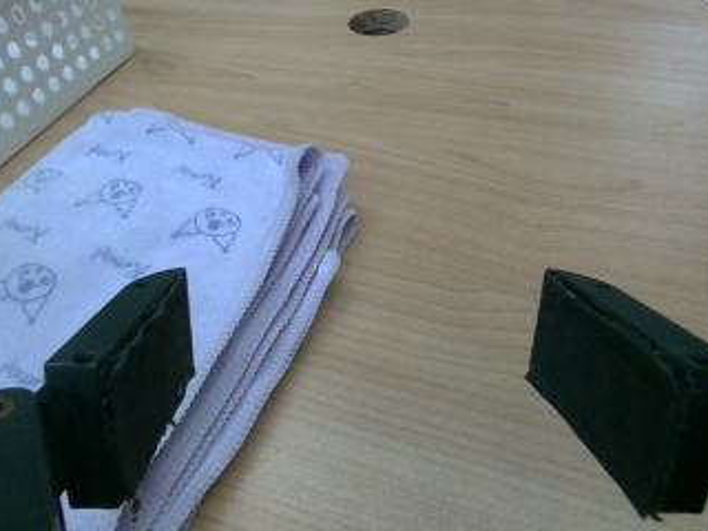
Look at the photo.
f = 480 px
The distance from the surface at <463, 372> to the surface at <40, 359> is 16.1 centimetres.
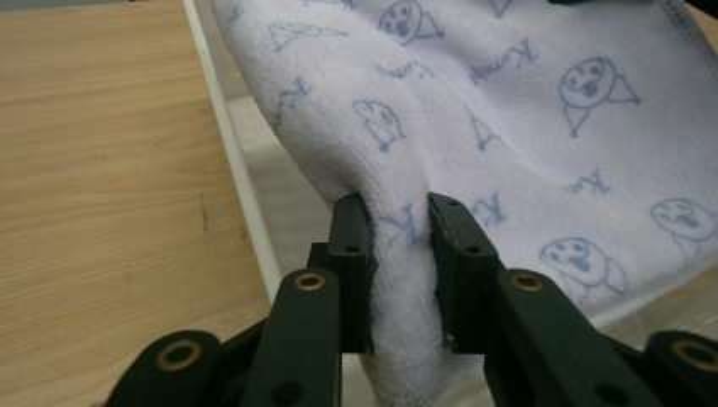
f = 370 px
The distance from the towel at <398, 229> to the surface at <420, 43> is 10.1 centimetres.
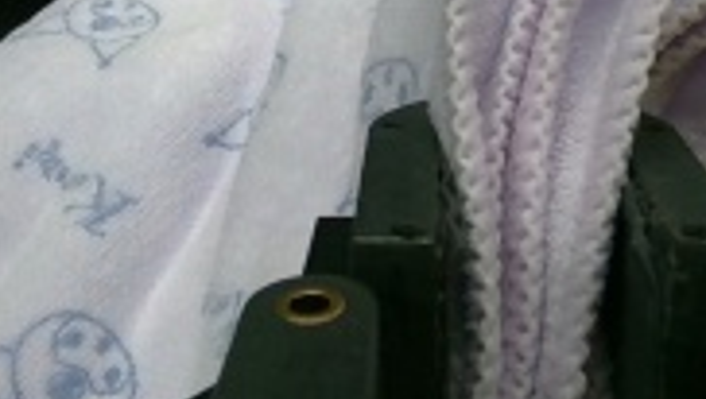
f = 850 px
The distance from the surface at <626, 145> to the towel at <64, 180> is 10.6 centimetres.
